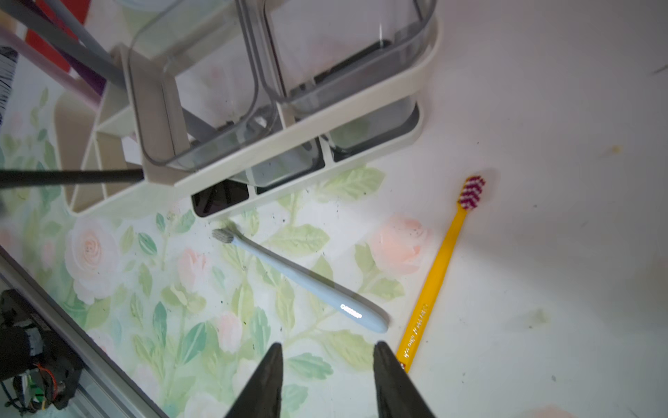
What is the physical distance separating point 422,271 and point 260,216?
6.20 inches

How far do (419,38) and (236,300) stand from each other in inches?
9.72

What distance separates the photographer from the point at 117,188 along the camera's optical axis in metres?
0.139

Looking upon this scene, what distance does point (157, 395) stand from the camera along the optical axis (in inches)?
10.78

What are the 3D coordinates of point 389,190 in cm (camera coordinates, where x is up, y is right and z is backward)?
(2.2, 5.3, -19.8)

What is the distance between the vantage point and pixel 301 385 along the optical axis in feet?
0.718

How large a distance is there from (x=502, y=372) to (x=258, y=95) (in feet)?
0.772

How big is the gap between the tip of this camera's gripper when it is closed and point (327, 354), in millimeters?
133

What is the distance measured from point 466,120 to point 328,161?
11.1 cm

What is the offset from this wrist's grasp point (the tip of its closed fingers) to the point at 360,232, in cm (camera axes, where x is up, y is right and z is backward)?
(3.9, 2.8, -11.0)

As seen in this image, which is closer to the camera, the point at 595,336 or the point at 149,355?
the point at 595,336

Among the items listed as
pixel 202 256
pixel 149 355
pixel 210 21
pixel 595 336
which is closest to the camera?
pixel 210 21

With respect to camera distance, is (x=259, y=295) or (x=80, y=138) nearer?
(x=80, y=138)

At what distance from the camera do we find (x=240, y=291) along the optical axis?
24.1 cm

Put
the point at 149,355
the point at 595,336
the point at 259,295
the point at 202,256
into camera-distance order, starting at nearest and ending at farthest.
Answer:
1. the point at 595,336
2. the point at 259,295
3. the point at 202,256
4. the point at 149,355

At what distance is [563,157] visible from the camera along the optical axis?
16.3 centimetres

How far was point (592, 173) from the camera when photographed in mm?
158

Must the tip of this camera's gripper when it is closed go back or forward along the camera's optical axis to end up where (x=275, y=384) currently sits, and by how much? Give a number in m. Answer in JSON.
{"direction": "back", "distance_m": 0.018}

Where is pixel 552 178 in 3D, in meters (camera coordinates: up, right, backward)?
(0.026, 0.159, -0.165)

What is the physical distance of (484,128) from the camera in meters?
0.178

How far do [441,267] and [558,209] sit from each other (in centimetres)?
8.6

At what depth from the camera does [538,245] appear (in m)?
0.166

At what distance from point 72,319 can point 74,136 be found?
12.25 inches

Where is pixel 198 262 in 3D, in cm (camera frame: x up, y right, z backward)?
(-4.6, -14.4, -25.9)

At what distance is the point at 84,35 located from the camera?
0.121 m

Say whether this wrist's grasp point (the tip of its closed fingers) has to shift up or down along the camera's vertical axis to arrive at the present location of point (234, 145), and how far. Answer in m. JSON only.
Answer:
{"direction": "up", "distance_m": 0.088}

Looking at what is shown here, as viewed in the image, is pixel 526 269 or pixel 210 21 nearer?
pixel 210 21
